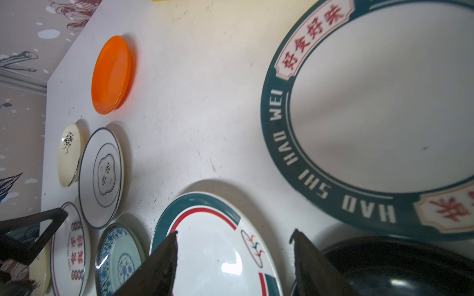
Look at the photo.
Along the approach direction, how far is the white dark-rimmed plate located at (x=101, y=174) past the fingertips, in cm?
21.7
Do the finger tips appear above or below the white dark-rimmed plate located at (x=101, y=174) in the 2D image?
below
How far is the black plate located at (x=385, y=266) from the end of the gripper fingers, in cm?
10.5
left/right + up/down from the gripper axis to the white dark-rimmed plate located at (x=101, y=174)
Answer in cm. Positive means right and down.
(-27.9, 11.3)
